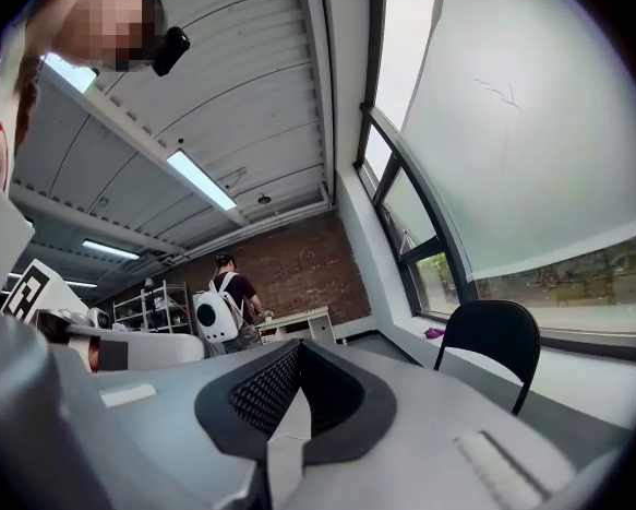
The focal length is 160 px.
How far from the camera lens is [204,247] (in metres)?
2.851

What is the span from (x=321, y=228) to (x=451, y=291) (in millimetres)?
2294

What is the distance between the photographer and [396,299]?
1.763 m

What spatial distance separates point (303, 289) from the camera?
2.896 metres

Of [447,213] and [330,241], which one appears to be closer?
[447,213]

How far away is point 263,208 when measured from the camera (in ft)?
9.741

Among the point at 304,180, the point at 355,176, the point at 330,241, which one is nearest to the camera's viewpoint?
the point at 355,176

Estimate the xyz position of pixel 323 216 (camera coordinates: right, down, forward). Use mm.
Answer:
(107, -731, 3139)

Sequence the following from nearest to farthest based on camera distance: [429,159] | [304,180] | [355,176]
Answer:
[429,159]
[355,176]
[304,180]

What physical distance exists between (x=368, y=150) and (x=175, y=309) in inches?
177.07

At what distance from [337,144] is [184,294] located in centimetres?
395.5

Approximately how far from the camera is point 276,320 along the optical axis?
2.496 m

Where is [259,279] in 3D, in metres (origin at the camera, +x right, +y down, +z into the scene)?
(-1.110, 0.451, 2.987)

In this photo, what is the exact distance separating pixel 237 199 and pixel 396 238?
242.4 cm

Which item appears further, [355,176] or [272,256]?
[272,256]

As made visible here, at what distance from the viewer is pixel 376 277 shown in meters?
1.954

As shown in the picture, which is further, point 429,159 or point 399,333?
point 399,333

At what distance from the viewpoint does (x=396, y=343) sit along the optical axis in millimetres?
1740

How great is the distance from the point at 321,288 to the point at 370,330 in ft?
3.632

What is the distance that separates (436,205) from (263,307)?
9.583ft

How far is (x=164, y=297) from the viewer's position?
2.423 metres

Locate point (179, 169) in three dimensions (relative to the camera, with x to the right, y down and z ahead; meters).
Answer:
(-1.342, -0.861, 1.225)

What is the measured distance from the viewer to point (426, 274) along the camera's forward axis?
162.1cm
